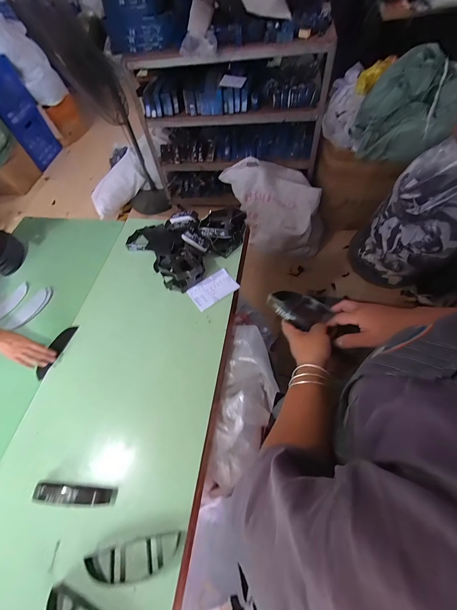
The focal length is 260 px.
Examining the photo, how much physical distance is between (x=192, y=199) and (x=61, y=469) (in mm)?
1883

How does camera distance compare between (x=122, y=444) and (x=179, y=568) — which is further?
(x=122, y=444)

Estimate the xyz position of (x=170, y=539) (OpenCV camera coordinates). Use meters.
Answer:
(-0.123, 0.497, 0.557)

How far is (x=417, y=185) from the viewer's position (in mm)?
993

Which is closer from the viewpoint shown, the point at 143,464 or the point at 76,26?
the point at 143,464

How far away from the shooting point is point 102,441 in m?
0.703

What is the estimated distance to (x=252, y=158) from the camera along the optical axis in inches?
63.05

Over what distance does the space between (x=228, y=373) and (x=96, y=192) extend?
75.57 inches

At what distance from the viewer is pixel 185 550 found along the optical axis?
562 mm

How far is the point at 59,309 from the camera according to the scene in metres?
0.948

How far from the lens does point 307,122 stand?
1.446m

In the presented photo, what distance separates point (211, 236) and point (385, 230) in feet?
3.209

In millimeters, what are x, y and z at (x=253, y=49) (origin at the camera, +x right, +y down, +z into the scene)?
(107, -1111, 1143)

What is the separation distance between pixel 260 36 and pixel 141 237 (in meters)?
0.967

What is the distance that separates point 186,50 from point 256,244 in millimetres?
1082

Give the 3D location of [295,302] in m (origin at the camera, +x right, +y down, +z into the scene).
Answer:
(0.135, -0.006, 0.526)

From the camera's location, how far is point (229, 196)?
2.038m

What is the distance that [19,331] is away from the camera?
0.861 m

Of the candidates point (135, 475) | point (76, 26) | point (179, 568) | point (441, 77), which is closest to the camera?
point (179, 568)

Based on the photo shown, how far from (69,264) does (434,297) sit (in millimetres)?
1842

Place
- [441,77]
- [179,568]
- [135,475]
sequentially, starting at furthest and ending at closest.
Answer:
[441,77], [135,475], [179,568]

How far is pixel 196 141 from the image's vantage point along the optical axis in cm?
175.0
